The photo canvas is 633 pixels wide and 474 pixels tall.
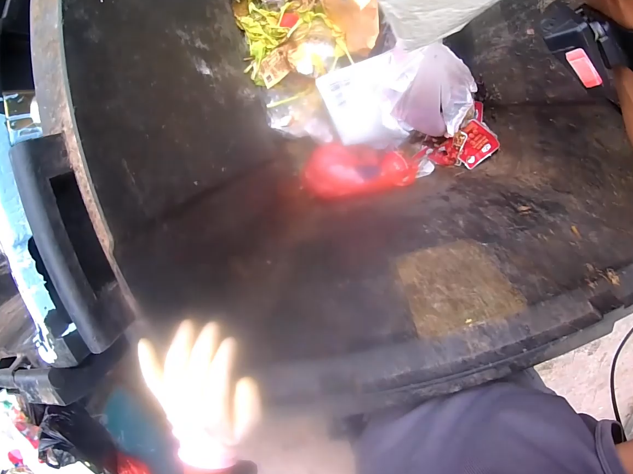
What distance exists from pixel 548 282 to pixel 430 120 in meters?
0.562

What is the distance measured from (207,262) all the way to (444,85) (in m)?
0.586

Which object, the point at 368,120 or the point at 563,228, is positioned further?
the point at 368,120

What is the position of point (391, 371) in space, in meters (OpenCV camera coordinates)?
(0.072, 0.135, 0.313)

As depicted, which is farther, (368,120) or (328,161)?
(328,161)

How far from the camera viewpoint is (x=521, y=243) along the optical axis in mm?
431

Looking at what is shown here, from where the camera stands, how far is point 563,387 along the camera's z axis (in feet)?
4.646

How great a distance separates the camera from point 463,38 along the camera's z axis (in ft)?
2.530

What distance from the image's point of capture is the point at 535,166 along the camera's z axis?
68.3cm

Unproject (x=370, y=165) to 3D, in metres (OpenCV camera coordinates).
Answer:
(0.147, -0.200, 0.917)

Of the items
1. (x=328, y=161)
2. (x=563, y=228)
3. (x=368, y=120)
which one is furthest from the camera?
(x=328, y=161)

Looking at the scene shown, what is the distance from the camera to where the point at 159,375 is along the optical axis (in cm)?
29.3

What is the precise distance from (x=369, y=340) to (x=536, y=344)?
181 mm

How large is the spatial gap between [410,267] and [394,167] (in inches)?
21.44

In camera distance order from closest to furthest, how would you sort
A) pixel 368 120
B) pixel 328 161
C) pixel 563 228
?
1. pixel 563 228
2. pixel 368 120
3. pixel 328 161

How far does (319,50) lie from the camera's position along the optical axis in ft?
2.548

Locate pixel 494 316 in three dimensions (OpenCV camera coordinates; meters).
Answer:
(0.191, 0.088, 0.323)

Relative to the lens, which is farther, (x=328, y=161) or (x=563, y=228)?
(x=328, y=161)

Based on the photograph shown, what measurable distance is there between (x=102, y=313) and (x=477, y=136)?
0.946 m

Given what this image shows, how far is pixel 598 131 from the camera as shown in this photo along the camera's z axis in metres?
0.397

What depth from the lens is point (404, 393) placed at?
29.9 centimetres

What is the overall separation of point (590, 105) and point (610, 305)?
35.4cm

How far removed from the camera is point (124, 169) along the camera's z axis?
291 millimetres
